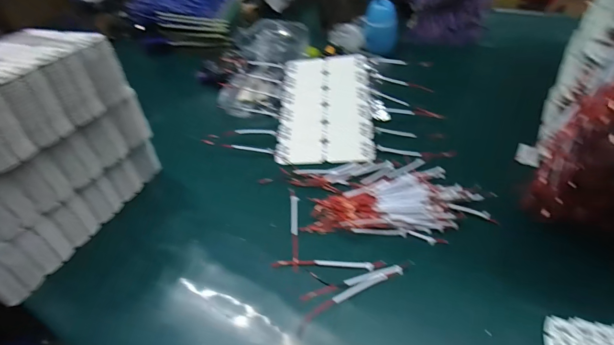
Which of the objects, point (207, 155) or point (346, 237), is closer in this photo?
point (346, 237)

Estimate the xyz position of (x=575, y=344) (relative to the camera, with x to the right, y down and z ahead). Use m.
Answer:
(0.289, 0.186, 0.362)

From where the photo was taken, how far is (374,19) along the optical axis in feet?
2.684

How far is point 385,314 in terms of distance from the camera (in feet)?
1.301

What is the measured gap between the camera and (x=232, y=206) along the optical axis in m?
0.556

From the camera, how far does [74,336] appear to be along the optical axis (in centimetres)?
42.8

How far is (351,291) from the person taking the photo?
16.68 inches

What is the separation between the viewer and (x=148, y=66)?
3.342ft

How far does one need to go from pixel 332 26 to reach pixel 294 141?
1.332 ft

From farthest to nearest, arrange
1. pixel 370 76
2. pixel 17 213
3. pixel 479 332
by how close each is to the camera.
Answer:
1. pixel 370 76
2. pixel 17 213
3. pixel 479 332

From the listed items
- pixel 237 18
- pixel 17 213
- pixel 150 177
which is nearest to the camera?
pixel 17 213

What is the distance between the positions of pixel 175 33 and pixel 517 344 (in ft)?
3.356

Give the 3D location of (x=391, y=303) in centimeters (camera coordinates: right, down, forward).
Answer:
(10.3, 15.9, 40.7)

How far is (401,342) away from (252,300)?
18.6 centimetres

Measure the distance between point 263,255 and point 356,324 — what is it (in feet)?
0.519

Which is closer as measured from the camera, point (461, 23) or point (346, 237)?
point (346, 237)

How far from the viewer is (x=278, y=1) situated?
1.081m

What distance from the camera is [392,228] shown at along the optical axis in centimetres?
48.5

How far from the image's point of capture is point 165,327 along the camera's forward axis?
41.4 cm

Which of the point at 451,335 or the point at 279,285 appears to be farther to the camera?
the point at 279,285

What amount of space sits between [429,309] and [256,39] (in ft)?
2.324

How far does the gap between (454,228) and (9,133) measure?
1.864ft

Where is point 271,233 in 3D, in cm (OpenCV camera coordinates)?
(-5.3, 9.2, 50.5)
